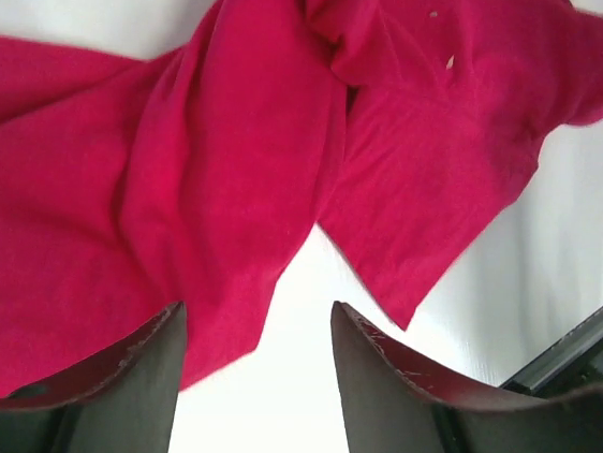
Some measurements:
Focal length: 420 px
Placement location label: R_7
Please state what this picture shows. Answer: The picture shows a crumpled red cloth on a white surface, with two dark gripper fingers at the lower edge.
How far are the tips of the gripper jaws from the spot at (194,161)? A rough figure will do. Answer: 11 cm.
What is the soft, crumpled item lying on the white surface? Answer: A red piece of cloth.
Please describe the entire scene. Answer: A red fabric item lies loosely folded and rumpled across a white surface, extending beyond the edges of the view. Two dark gripper fingers reach in from the bottom of the image, with white surface visible between them. A dark, straight-edged object is partly visible at the lower right.
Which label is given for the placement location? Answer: The label given for the placement location is R_7.
